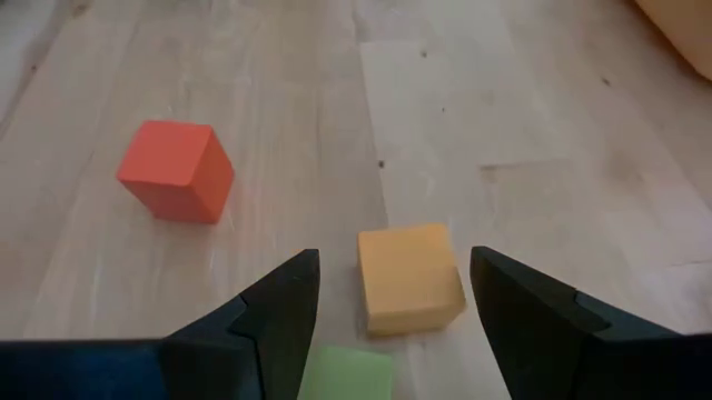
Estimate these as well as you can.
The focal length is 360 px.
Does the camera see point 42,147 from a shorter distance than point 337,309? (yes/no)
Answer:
no
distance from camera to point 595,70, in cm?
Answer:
20.6 centimetres
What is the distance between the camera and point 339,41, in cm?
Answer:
22.0 centimetres
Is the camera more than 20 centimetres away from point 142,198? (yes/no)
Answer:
no
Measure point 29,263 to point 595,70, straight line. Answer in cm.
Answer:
29.4 centimetres
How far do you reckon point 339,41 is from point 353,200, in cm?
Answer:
11.4 centimetres
